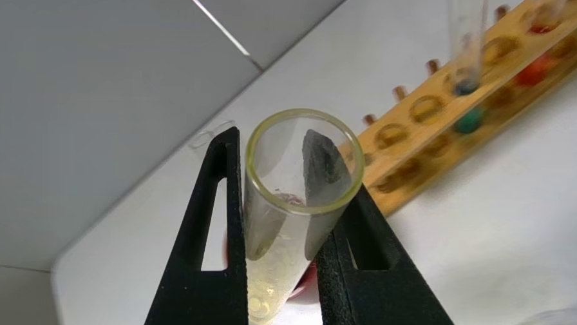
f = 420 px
Prompt: Where along the depth axis is point 536,322, counting from the camera? Answer in inches. Don't use digits.
Response: twelve inches

Prompt: How far does point 443,29 lie from the point of view of this shot? Answer in inches. Don't use digits.
Response: sixteen inches

Prompt: How much more distant from the viewpoint is point 530,90 than point 471,11? Answer in inches. Don't use digits.
Response: five inches

Prompt: Where along the depth axis is point 460,167, counting from the camera? Answer in inches. Don't use digits.
Response: fourteen inches

Prompt: Estimate how far from the lens point 291,47 is. Answer in inches. Don't use digits.
Response: nineteen inches

